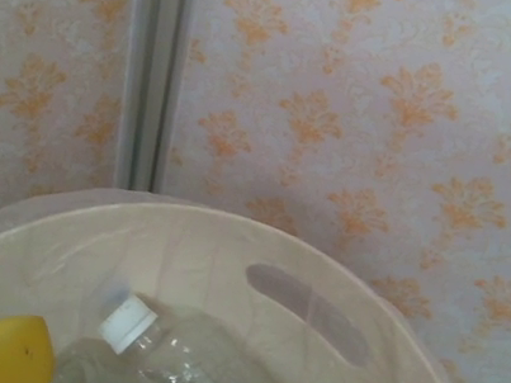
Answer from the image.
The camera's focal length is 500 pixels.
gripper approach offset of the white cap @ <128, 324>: 152 mm.
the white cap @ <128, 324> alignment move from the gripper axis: Left 97 mm, down 148 mm.
